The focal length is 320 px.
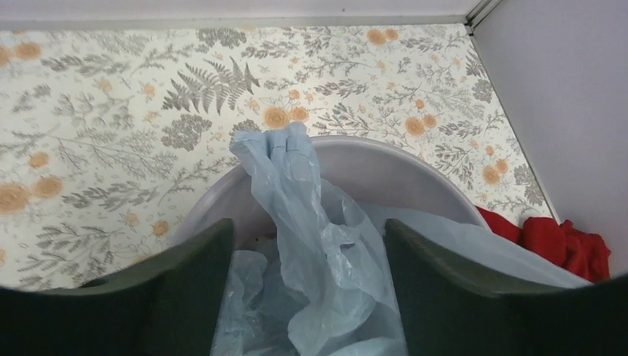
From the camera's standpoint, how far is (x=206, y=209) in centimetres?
18.1

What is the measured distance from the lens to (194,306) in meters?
0.102

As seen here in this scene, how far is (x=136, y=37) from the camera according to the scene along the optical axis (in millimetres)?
488

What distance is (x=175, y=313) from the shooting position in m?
0.088

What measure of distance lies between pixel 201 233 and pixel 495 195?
617mm

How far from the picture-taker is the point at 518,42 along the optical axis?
0.692 metres

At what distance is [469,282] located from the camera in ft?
0.240

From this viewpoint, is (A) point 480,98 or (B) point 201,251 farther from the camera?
(A) point 480,98

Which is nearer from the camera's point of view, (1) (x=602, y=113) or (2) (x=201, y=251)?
(2) (x=201, y=251)

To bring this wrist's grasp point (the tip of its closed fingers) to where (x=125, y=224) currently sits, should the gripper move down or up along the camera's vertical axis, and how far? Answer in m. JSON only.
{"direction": "down", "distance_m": 0.036}

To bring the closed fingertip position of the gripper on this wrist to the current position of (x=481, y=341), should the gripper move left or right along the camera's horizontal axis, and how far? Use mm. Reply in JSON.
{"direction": "right", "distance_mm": 38}

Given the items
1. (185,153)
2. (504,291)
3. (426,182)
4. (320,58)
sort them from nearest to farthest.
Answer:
(504,291), (426,182), (185,153), (320,58)

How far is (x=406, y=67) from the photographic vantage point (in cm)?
63.6

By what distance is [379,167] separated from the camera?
9.65 inches

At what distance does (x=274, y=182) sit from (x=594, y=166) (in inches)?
28.12

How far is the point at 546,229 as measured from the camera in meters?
0.566

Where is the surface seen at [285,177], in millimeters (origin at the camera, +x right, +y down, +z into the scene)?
(-17, -2, 177)

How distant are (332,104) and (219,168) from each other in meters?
0.224

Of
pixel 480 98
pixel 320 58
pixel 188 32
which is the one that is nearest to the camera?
pixel 188 32

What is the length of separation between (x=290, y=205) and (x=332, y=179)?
8.8cm

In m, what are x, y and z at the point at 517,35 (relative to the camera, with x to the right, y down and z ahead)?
(0.443, -0.319, 0.692)

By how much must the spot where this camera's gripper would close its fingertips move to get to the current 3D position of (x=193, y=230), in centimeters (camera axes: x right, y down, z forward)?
(-6.6, 0.9, 2.8)

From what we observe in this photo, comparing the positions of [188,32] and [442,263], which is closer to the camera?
[442,263]

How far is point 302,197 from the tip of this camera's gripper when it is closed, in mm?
29

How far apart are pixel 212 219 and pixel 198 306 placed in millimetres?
93

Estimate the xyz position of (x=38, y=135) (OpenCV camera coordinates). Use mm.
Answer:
(-359, -60, 407)

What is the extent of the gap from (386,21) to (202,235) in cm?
67.4
